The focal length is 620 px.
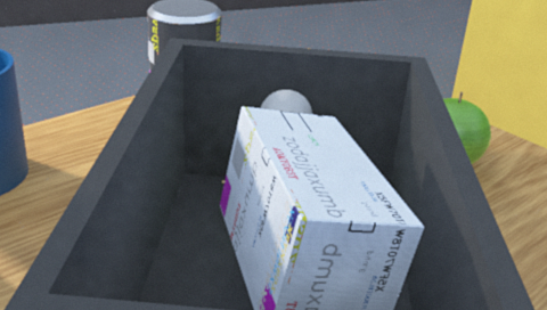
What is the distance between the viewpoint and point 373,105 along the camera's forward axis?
1.618 ft

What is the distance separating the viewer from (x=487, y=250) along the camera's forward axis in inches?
10.98

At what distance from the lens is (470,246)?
0.296 meters

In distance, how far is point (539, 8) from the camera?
6.058 ft

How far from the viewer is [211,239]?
0.460m

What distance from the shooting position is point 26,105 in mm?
2140

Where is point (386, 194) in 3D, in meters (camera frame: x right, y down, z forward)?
(0.059, 0.020, 0.325)

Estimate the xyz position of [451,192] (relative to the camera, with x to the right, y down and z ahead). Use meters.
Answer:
(0.095, 0.020, 0.334)

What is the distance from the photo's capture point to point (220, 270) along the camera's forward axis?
43.2 centimetres

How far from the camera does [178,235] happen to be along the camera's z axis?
0.462m
